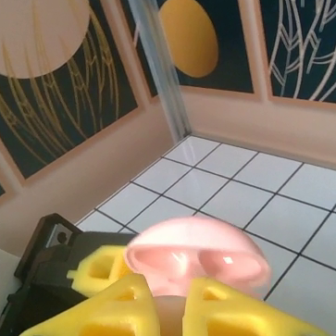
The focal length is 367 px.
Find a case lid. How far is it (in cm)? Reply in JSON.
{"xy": [196, 257], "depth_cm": 11.8}
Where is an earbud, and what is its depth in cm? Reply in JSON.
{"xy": [173, 319], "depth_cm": 8.5}
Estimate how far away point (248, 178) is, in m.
0.701
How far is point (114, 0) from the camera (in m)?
0.761
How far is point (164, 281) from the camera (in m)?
0.122
